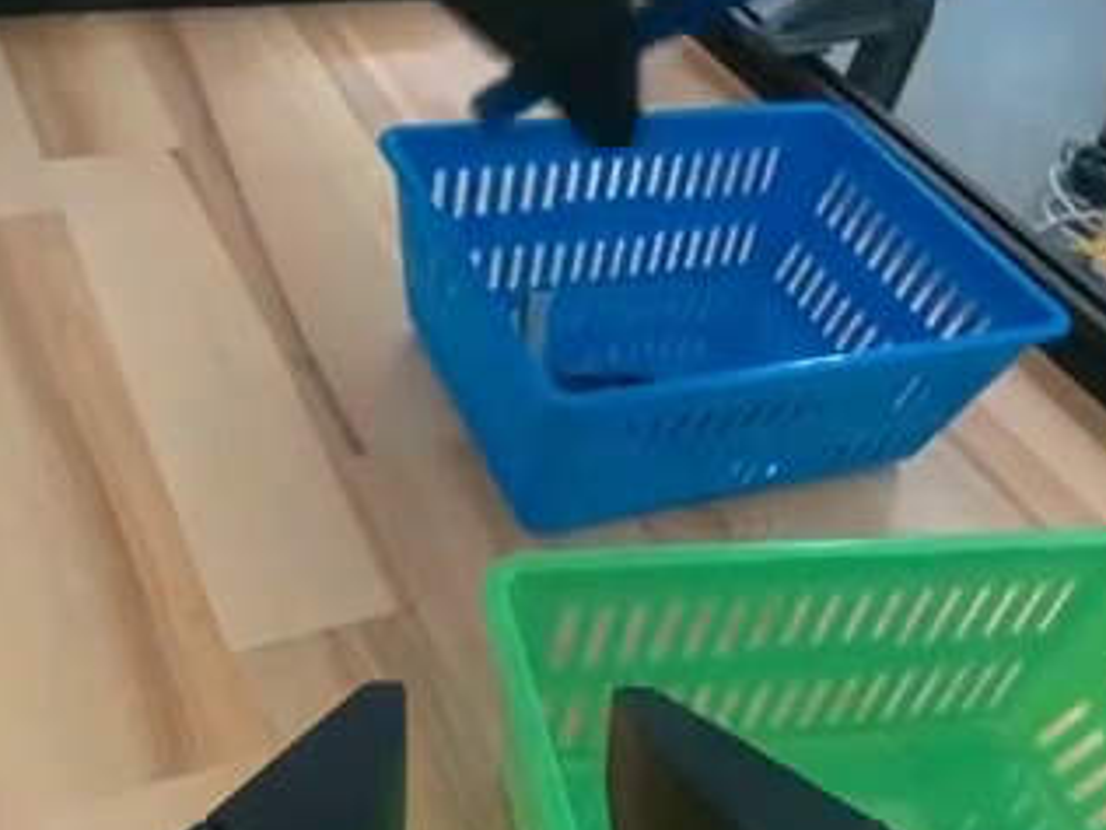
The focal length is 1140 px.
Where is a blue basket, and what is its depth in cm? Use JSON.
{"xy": [722, 274], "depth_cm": 36.7}
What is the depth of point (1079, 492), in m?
0.334
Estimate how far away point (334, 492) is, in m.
0.289
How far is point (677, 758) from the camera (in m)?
0.086
